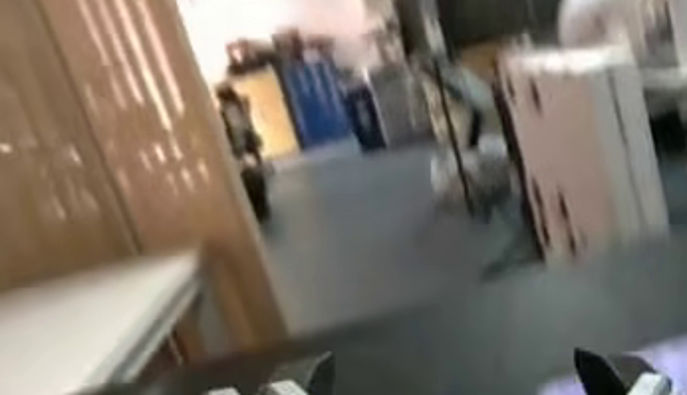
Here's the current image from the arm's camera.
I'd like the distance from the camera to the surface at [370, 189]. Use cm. 503.9 cm.
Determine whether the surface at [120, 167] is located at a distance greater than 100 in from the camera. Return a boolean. False
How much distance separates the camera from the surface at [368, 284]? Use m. 3.101 m.
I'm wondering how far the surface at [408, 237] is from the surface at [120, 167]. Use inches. 94.3 in.
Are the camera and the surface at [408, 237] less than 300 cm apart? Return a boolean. False
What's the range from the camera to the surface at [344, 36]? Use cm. 630.2 cm.
